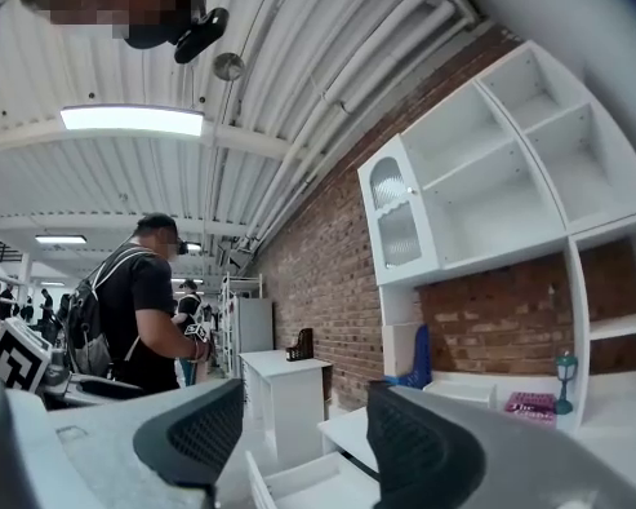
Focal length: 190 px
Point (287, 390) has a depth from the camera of 1.26 m.
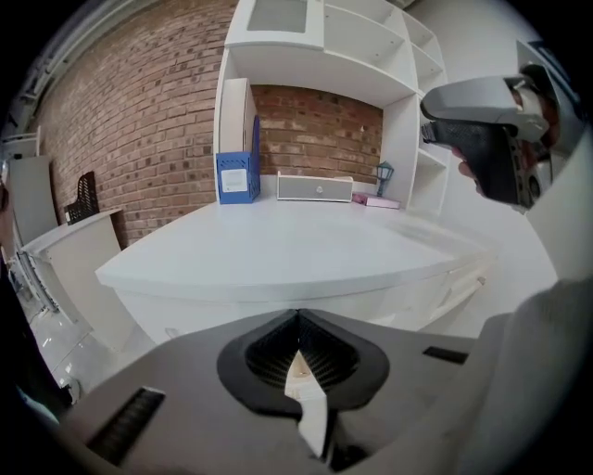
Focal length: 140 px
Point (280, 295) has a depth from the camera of 0.08 m.
